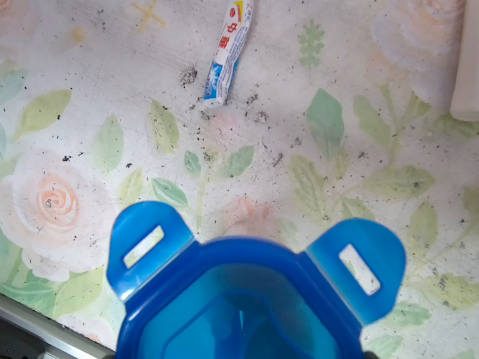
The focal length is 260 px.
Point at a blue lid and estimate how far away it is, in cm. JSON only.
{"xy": [240, 358], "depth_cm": 9.1}
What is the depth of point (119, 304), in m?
0.244
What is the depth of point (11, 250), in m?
0.242
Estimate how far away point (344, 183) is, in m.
0.228
